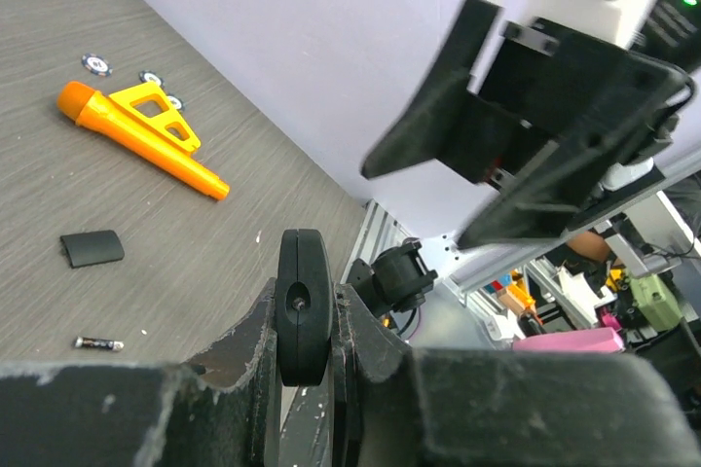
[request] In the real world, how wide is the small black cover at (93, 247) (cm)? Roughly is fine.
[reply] Roughly 4 cm.
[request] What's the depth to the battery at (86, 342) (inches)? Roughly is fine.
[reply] I'd estimate 15 in.
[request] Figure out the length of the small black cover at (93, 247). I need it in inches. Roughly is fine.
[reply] It's 2 in long.
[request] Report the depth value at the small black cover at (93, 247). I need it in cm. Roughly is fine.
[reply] I'd estimate 45 cm.
